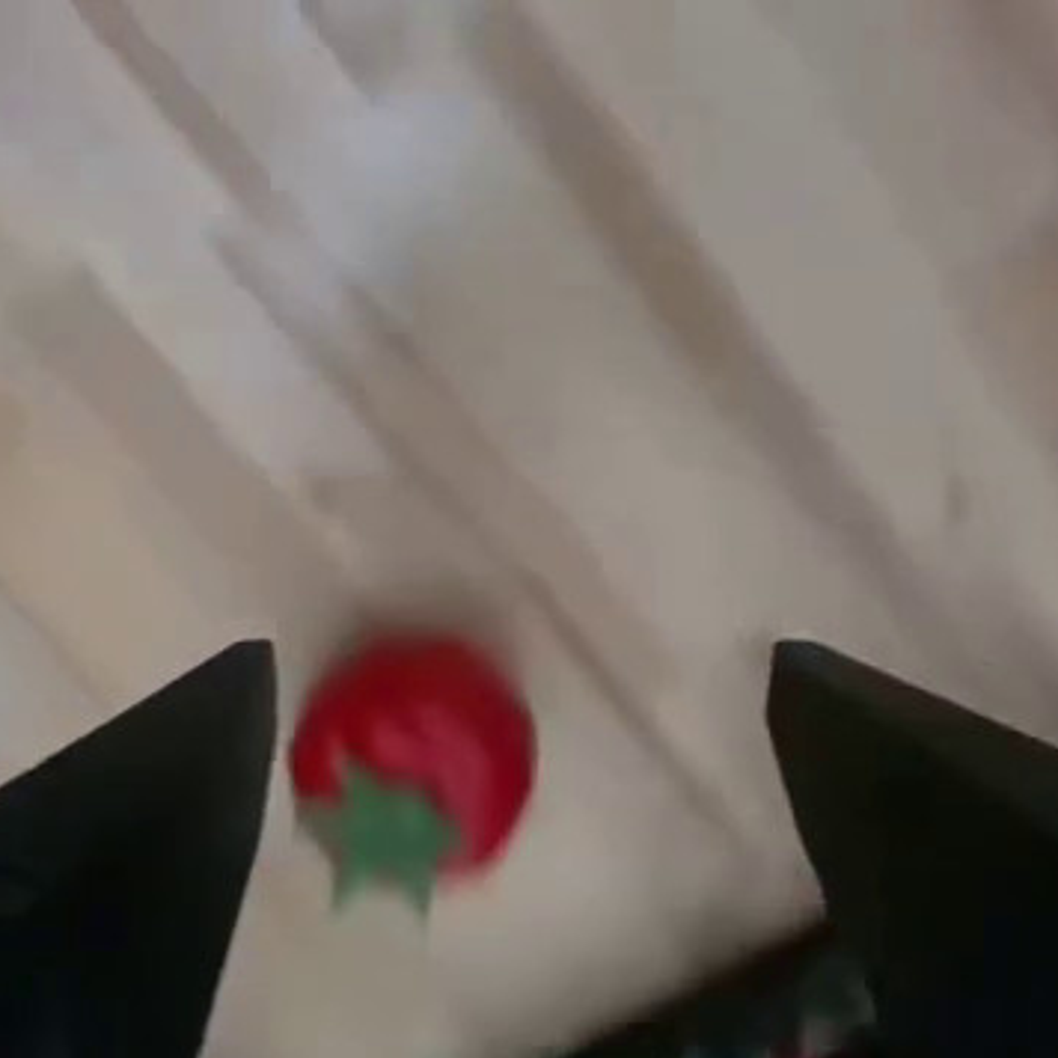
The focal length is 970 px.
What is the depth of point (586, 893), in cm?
31.6
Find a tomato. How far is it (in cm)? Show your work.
Pixel: (411, 747)
Opposite edges: (411, 637), (411, 899)
Size in the image = 899 - 637 = 262 px
Real size ~ 6.7 cm
Depth = focal length * real size / size in the image = 970 * 6.7 / 262 = 24.8 cm
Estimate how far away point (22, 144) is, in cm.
25.3
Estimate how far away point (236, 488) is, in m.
0.28
